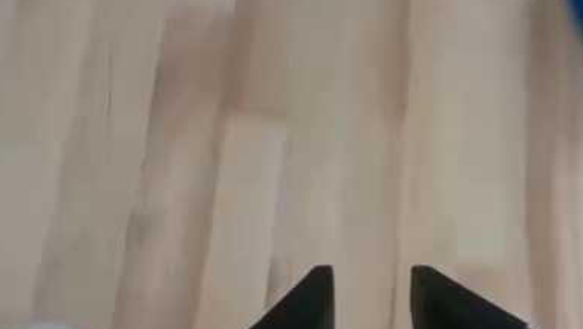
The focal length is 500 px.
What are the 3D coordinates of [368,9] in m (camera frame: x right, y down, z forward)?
(0.063, -0.125, 0.405)

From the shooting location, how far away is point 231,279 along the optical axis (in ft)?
1.055

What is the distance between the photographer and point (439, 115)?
1.289 ft

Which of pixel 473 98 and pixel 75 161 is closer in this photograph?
pixel 75 161

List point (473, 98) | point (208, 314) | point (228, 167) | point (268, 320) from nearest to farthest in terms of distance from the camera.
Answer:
point (268, 320) → point (208, 314) → point (228, 167) → point (473, 98)

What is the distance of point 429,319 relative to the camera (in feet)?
0.296

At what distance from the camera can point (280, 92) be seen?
367 mm

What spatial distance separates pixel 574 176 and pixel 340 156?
212 millimetres

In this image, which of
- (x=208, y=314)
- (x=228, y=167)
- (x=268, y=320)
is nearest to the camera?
(x=268, y=320)

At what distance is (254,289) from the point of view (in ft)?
1.058

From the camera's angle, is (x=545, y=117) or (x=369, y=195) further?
(x=545, y=117)

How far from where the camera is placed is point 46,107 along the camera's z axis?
12.93 inches

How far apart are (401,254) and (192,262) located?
147 millimetres

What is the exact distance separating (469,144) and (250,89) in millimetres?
178

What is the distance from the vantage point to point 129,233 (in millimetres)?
317

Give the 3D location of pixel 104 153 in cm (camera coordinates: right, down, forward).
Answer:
(-11.8, -0.6, 32.8)

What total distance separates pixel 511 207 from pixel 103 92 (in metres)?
0.314

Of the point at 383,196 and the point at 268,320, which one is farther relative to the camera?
the point at 383,196

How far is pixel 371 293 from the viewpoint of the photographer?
1.111ft

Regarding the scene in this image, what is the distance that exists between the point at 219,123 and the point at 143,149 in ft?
0.175

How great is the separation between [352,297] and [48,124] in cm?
22.7

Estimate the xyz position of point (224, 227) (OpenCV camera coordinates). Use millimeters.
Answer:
(-44, 42, 330)

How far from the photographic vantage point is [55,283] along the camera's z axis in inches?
11.79
